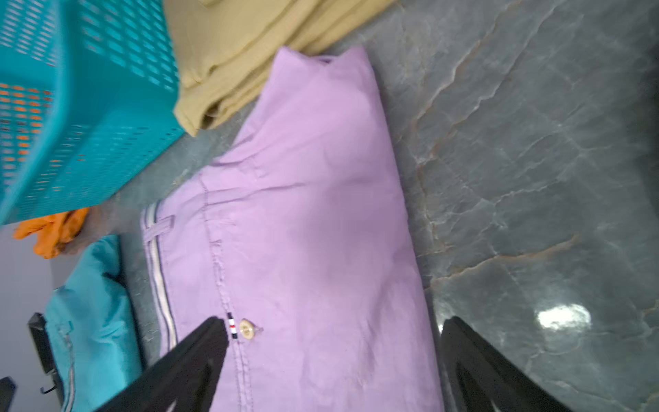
Q1. What's the offset between my fingertips and the basket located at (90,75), per axis of my own frame?
A1. Relative to the jaws and in their own frame, the basket is 156 millimetres to the left, 91 millimetres up and 104 millimetres forward.

